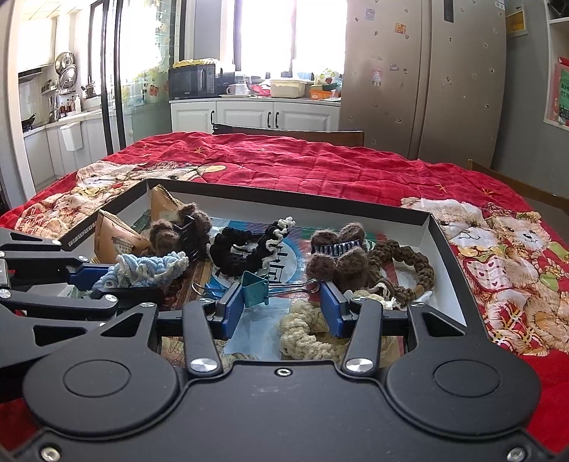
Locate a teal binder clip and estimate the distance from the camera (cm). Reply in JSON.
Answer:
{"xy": [255, 291], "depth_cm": 14.7}

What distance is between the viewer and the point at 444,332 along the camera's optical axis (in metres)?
0.070

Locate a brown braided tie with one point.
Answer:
(409, 263)

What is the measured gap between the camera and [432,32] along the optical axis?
0.912m

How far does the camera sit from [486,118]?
1024 millimetres

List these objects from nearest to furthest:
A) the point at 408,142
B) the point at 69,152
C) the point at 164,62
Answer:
the point at 408,142 < the point at 164,62 < the point at 69,152

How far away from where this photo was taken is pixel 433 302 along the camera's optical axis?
174mm

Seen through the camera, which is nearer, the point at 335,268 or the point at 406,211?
the point at 335,268

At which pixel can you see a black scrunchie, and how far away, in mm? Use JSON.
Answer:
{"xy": [245, 248], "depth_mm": 204}

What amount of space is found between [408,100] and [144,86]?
192.2 cm

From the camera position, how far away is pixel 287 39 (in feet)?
6.038

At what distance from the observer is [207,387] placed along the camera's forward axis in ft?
0.157

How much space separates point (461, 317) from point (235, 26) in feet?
8.442

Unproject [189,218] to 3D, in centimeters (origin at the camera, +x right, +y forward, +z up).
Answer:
(-7.3, 19.8, 0.4)

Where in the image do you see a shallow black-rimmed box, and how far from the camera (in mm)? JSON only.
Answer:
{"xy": [437, 244], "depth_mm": 207}

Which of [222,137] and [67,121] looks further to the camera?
[67,121]

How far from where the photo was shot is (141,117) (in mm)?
1802

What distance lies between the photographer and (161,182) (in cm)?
28.2

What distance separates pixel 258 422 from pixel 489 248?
32.7 cm

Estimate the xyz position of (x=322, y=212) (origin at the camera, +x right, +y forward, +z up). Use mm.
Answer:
(38, 257, 11)

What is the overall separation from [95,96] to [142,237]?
359.7cm

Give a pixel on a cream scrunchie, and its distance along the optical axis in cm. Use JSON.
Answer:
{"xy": [306, 329], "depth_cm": 13.8}
